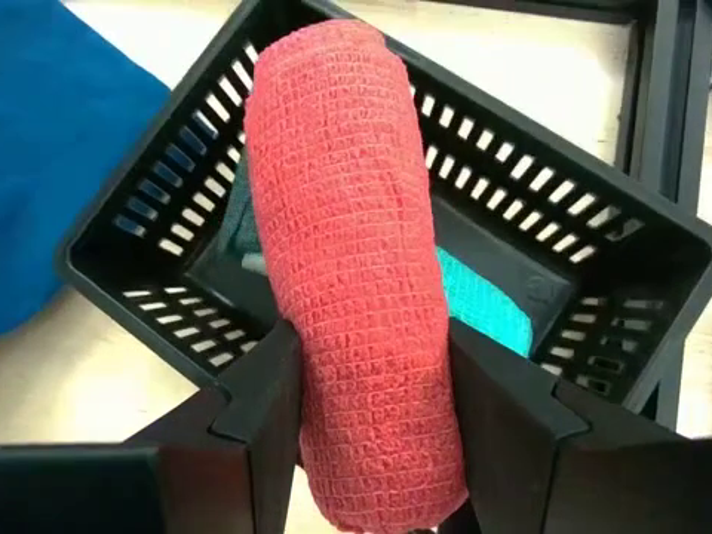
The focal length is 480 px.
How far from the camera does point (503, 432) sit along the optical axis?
0.239 feet

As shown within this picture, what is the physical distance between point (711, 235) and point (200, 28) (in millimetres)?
200

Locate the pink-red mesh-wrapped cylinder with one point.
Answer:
(359, 254)

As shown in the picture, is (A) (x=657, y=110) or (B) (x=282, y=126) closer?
(B) (x=282, y=126)

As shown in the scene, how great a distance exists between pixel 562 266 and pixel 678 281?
0.044m

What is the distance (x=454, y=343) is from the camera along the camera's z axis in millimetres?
92

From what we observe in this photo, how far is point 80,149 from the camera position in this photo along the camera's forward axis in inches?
7.02

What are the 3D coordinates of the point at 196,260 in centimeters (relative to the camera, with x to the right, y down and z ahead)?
(-6.3, -0.3, 18.7)

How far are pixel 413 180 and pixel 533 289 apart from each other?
9.9cm

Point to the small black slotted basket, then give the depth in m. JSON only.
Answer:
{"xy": [159, 244], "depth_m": 0.167}

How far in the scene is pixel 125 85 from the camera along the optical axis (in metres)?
0.182

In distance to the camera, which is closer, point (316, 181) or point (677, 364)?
point (316, 181)

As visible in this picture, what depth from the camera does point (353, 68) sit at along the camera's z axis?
10.0cm

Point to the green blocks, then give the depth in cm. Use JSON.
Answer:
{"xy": [493, 303], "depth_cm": 13.9}

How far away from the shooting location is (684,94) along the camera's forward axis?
6.83 inches

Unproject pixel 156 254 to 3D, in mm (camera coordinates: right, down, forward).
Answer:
(-71, -5, 168)

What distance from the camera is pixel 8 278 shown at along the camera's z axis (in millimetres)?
168

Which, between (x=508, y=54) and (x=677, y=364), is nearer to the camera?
(x=677, y=364)

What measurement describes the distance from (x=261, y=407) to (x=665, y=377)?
0.150m

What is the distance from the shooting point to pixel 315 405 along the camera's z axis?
9.3 cm
